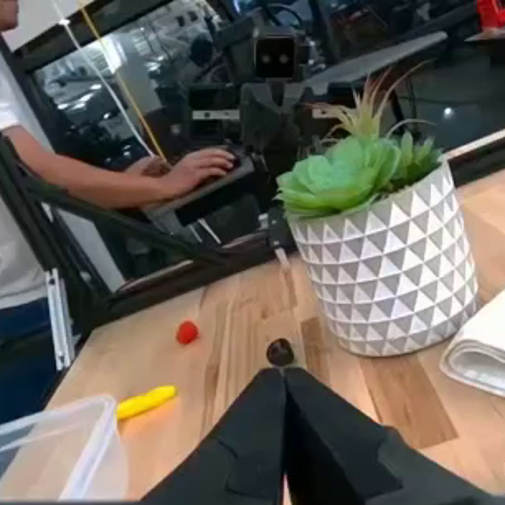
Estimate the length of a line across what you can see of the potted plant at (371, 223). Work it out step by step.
True size ≈ 12.4 cm
Opposite edges: (298, 252), (454, 191)
Size in the image = √((454 − 298)² + (252 − 191)²) = 168 px
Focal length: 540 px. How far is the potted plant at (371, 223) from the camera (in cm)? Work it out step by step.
Distance from the camera = focal length × true size / size in the image = 540 × 12.4 / 168 = 39.9 cm
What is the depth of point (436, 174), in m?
0.383
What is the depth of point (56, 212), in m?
0.793
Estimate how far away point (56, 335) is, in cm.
74.3
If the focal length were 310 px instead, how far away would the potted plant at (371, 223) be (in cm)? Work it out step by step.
Distance from the camera = focal length × true size / size in the image = 310 × 12.4 / 168 = 22.9 cm
